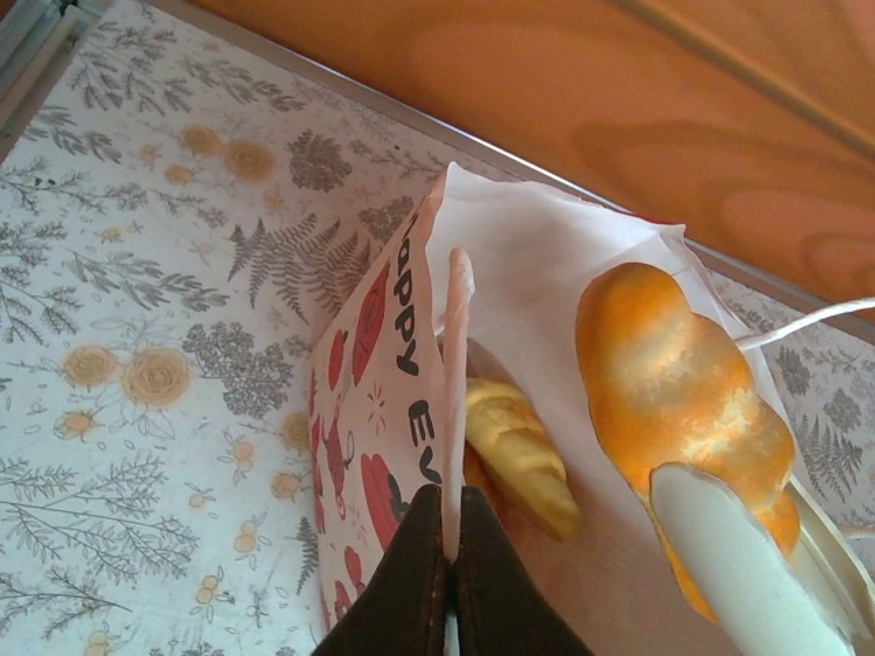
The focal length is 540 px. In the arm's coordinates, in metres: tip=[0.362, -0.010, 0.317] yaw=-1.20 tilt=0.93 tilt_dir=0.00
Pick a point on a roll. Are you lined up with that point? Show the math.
Roll: at (670, 376)
Going straight down, the gripper lands at: (248, 536)
Error right in the picture ~ 0.078 m
Error up in the picture ~ 0.038 m
Picture right, in the arm's axes = (cos(yaw), sin(yaw)) = (cos(-1.20), sin(-1.20)) = (0.362, -0.932)
Picture up, in the arm's axes = (-sin(yaw), cos(yaw)) = (0.932, 0.362)
Move = error right * picture right + error up * picture up = 0.078 * (0.362, -0.932) + 0.038 * (0.932, 0.362) = (0.064, -0.059) m
Goal = tip + move = (0.362, -0.010) + (0.064, -0.059) = (0.426, -0.069) m
Length of the move = sqrt(0.064**2 + (-0.059)**2) = 0.087 m
Lined up (within 0.02 m)? 0.087 >= 0.02, so no
